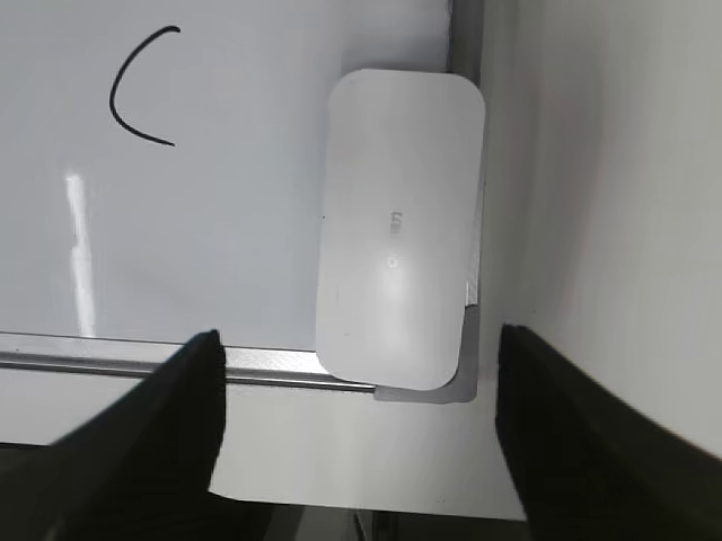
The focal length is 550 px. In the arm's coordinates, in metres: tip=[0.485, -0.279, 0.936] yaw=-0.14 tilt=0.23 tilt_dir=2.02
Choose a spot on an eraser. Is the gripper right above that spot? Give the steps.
Eraser: at (397, 225)
Spot straight below the gripper: (388, 245)
Error right in the image ≈ 0.004 m
Error up in the image ≈ 0.009 m
Image right, in the arm's axes = (cos(yaw), sin(yaw)) = (cos(-0.14), sin(-0.14)) = (0.990, -0.140)
Image up, in the arm's axes = (-sin(yaw), cos(yaw)) = (0.140, 0.990)
Move = error right * image right + error up * image up = 0.004 * (0.990, -0.140) + 0.009 * (0.140, 0.990) = (0.005, 0.008) m
New position = tip + move = (0.485, -0.279) + (0.005, 0.008) = (0.490, -0.271) m
Distance to move = sqrt(0.005^2 + 0.008^2) = 0.009 m
Lined up (within 0.02 m)? 0.009 < 0.02, so yes
